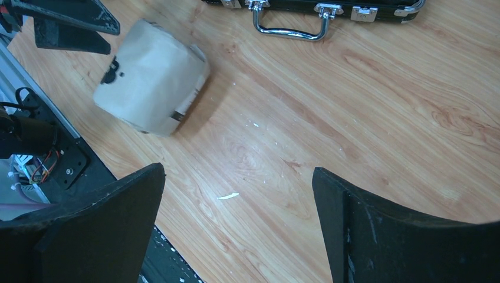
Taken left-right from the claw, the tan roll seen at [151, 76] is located 10.6 centimetres left.
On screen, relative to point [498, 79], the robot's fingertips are lower.
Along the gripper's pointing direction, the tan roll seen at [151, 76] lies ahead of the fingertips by 16.1 centimetres.
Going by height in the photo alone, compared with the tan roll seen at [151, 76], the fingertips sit lower.
